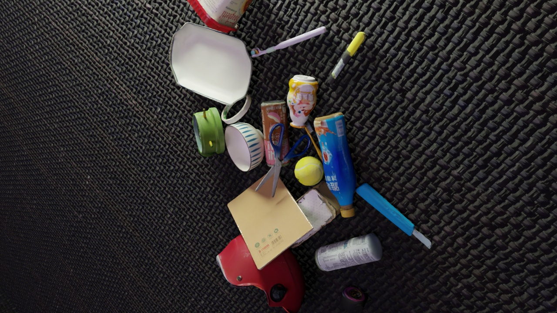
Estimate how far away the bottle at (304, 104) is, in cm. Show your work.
Endpoints: (304, 75), (297, 128)
Real size ≈ 11.3 cm
Size in the image = √((304 - 297)² + (128 - 75)²) = 53 px
Focal length ≈ 400 px
Distance = focal length · real size / size in the image = 400 · 11.3 / 53 = 85.3 cm
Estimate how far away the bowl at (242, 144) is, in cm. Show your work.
Endpoints: (243, 122), (244, 171)
Real size ≈ 11.7 cm
Size in the image = √((244 - 243)² + (171 - 122)²) = 49 px
Distance = focal length · real size / size in the image = 400 · 11.7 / 49 = 95.5 cm
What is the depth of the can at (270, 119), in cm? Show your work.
Endpoints: (267, 101), (273, 165)
Real size ≈ 14.7 cm
Size in the image = √((273 - 267)² + (165 - 101)²) = 64 px
Distance = focal length · real size / size in the image = 400 · 14.7 / 64 = 91.9 cm
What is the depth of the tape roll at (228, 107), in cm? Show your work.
Endpoints: (221, 118), (251, 101)
Real size ≈ 8.2 cm
Size in the image = √((251 - 221)² + (118 - 101)²) = 34 px
Distance = focal length · real size / size in the image = 400 · 8.2 / 34 = 96.5 cm
